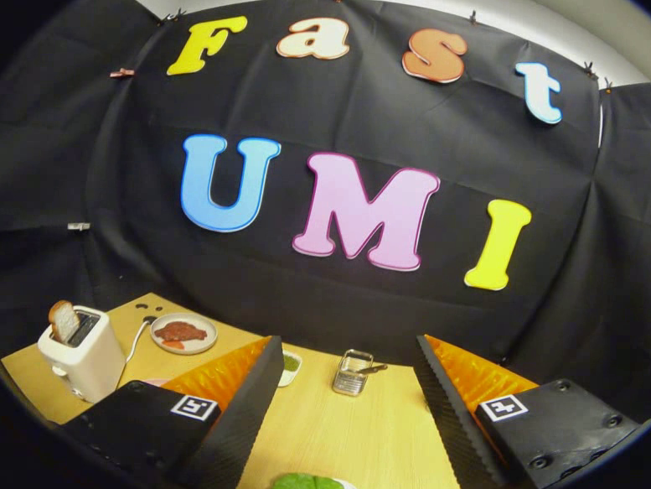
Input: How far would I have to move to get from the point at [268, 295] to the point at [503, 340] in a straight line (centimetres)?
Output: I get 79.2 centimetres.
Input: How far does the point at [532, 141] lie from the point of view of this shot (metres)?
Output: It's roughly 0.594 metres from the lens.
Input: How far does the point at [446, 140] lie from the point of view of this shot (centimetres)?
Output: Estimated at 63.7 centimetres.
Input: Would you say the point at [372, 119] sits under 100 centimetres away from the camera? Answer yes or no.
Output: Yes.
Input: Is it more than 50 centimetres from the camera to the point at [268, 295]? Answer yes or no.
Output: Yes.
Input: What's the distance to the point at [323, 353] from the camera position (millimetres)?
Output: Roughly 741 millimetres.
